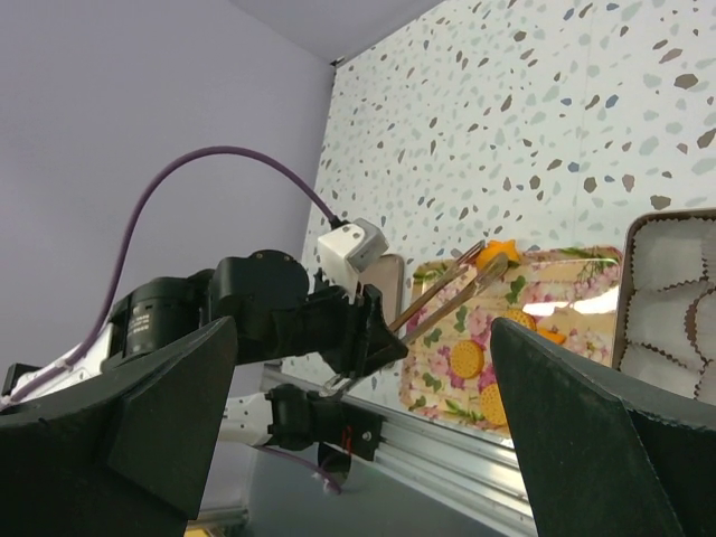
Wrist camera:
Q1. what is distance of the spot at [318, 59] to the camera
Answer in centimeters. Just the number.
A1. 106.3

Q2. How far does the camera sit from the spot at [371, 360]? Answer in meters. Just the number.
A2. 0.467

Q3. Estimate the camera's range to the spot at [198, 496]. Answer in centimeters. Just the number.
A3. 11.6

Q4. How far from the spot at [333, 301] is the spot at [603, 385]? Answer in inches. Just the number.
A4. 13.4

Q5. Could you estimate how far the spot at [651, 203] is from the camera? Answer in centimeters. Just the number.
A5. 44.2

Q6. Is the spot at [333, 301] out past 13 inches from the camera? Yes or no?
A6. yes

